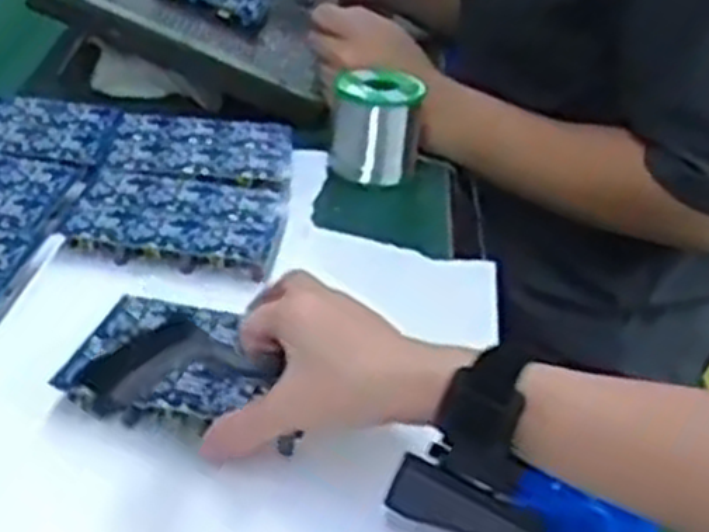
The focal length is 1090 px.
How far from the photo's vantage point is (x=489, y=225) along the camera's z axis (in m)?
0.933

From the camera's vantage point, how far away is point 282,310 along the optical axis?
52.7 centimetres

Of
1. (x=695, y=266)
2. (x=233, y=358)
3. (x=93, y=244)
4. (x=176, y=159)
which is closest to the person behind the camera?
(x=233, y=358)

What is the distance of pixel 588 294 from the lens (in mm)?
907

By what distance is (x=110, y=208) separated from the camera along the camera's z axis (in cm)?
71.5

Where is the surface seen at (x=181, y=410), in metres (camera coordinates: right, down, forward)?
(-0.086, 0.071, 0.538)

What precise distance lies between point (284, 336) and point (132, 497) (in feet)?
0.356

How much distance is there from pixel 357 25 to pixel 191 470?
0.451 metres

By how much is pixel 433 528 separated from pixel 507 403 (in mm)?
79

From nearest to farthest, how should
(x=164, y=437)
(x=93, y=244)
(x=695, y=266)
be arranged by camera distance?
(x=164, y=437) < (x=93, y=244) < (x=695, y=266)

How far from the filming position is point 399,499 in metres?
0.501

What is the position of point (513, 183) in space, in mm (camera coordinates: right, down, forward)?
(125, -66, 865)

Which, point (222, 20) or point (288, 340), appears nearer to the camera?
point (288, 340)

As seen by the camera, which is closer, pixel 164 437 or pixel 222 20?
pixel 164 437

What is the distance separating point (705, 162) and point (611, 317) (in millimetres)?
177

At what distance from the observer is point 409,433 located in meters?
0.521

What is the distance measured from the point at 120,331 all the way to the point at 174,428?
0.272 ft

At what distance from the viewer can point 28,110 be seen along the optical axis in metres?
0.831

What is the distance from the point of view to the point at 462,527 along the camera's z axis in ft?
1.628

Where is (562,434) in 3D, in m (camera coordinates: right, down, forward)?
(0.088, 0.072, 0.470)

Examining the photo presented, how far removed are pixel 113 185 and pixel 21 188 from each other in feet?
0.200

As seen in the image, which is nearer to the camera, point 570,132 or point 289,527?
point 289,527

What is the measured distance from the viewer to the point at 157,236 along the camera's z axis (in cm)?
68.9
